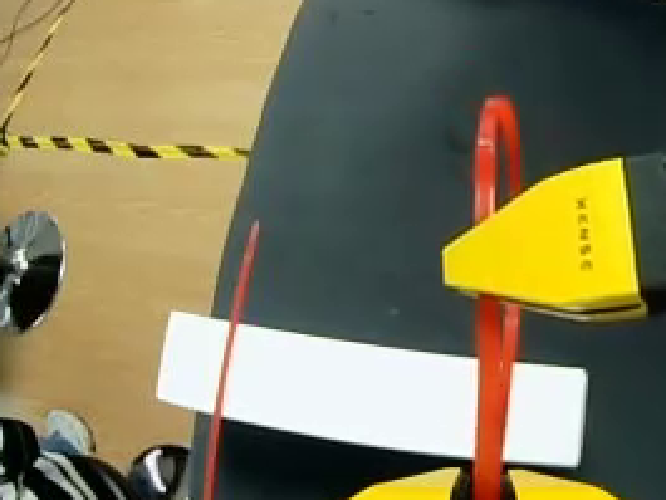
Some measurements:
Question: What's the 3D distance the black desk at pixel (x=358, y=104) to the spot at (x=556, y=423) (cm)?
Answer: approx 36cm

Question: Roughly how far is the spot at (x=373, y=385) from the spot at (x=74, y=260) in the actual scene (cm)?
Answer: About 139cm, straight-line.

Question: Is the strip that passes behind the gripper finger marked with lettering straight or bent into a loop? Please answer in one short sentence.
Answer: It is bent into a loop.

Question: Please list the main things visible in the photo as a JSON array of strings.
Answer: ["dark table", "red strips", "white flat strip", "yellow gripper fingers", "black and yellow striped tape", "wooden-looking floor", "shiny round metal base", "part of a person"]

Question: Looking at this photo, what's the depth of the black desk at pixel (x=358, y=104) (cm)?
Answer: It's about 52cm away.

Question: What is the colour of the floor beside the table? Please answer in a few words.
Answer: Light brown

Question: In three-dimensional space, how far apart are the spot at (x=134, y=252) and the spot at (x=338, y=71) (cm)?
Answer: Straight line: 105cm.

